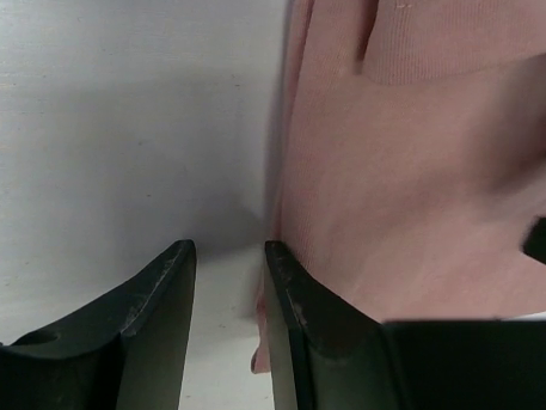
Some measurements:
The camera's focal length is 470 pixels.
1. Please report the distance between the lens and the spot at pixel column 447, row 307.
192 millimetres
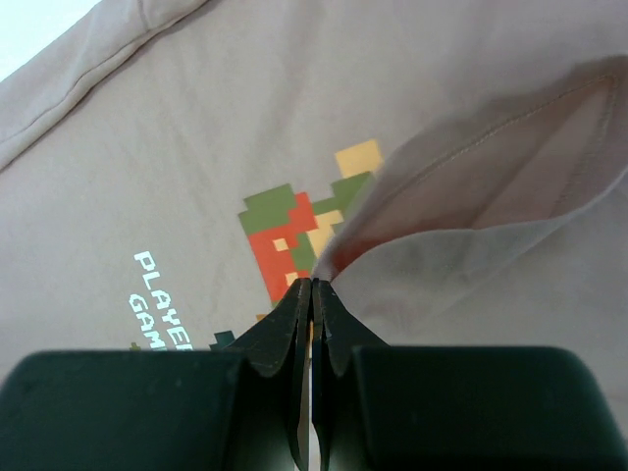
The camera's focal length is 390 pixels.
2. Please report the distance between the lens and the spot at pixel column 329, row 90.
185 millimetres
